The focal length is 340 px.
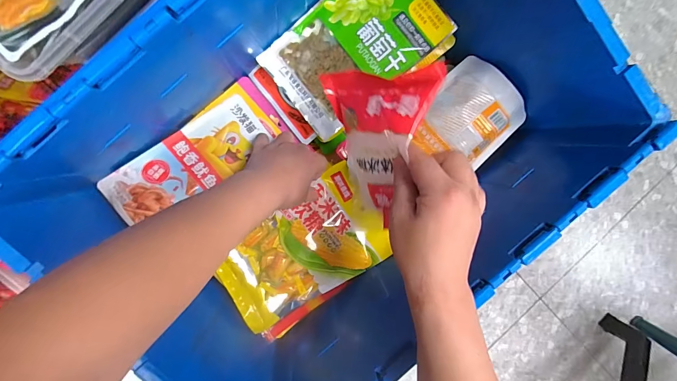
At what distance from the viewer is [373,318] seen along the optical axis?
0.506 meters

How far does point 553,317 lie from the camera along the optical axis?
1.208 meters

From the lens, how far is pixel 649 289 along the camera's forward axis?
1226mm

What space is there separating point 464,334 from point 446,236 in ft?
0.266

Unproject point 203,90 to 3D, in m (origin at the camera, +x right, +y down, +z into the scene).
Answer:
(-0.194, -0.145, 0.496)

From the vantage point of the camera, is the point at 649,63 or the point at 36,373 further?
the point at 649,63

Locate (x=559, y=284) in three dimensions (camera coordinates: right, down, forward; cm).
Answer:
(77.0, 32.7, 120.0)

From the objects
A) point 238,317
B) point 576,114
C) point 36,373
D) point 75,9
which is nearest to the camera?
point 36,373

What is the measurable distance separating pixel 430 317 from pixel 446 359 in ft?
0.113

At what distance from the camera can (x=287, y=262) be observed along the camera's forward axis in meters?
0.523

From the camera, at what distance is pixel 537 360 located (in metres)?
1.223

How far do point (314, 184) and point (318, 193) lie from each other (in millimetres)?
15

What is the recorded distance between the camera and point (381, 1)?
0.479 m

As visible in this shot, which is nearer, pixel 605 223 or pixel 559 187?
pixel 559 187

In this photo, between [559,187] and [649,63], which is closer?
[559,187]

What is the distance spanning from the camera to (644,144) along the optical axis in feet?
1.176

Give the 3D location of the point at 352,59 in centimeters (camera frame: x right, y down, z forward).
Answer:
(2.0, -18.7, 49.2)

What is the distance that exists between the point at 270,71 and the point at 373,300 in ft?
1.220

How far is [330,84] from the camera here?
39.6 cm

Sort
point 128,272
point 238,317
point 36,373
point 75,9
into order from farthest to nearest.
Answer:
1. point 238,317
2. point 75,9
3. point 128,272
4. point 36,373

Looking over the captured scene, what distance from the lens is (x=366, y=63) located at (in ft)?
1.610

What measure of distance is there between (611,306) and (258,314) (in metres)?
1.321

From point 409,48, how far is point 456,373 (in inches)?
16.02
